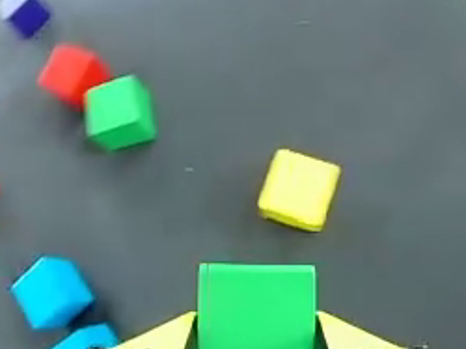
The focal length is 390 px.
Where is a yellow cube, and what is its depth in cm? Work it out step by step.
Location: (301, 183)
Edges: (286, 225), (309, 157)
Size in pixels = √((309 − 286)² + (225 − 157)²) = 72 px
Physical size ≈ 3.4 cm
Distance = focal length × physical size ÷ size in pixels = 390 × 3.4 ÷ 72 = 18.4 cm
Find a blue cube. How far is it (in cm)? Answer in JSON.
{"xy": [53, 292], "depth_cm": 18.4}
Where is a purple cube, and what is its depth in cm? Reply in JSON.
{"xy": [23, 10], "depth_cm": 24.5}
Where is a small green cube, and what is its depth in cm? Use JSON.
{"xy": [118, 109], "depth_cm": 20.7}
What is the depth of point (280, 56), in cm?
23.8
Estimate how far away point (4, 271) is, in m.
0.22
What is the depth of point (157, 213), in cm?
22.0
